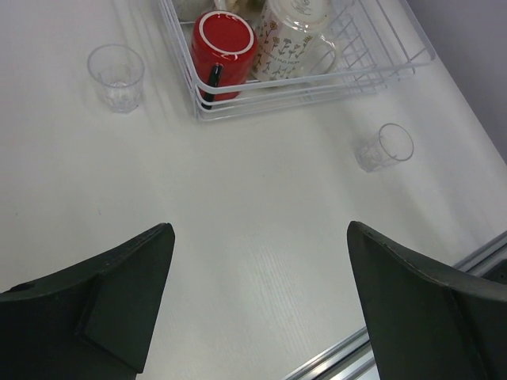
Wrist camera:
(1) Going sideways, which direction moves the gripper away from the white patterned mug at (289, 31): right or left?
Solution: Left
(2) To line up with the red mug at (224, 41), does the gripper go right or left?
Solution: Left
